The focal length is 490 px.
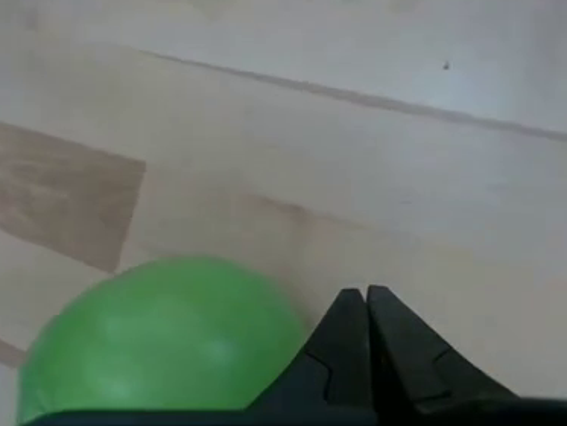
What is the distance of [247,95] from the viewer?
0.611 feet

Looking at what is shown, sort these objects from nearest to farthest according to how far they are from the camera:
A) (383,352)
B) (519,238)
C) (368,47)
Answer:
(383,352) → (519,238) → (368,47)

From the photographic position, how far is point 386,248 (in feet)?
0.53

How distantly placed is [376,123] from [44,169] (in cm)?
14.4

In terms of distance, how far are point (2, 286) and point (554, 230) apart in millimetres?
219

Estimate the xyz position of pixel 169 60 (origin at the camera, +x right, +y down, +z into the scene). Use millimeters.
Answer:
(-45, -61, 201)

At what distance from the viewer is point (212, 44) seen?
0.19 m

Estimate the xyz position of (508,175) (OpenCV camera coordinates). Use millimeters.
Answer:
(69, -11, 149)

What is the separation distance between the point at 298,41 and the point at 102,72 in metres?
0.09

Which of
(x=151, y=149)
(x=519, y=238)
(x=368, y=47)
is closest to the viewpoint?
(x=519, y=238)

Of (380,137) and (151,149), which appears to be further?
(151,149)

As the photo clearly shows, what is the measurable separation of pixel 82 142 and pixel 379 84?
126 millimetres

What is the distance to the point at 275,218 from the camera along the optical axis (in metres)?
0.18

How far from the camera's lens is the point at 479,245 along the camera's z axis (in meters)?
0.15

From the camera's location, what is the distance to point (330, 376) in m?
0.07

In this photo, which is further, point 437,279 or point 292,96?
point 292,96

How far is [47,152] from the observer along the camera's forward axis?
219 mm

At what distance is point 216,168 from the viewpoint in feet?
0.61

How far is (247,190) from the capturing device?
0.595 ft

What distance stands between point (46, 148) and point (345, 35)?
0.449ft

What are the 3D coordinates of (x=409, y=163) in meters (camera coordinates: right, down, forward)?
(0.041, -0.016, 0.161)

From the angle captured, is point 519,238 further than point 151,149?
No
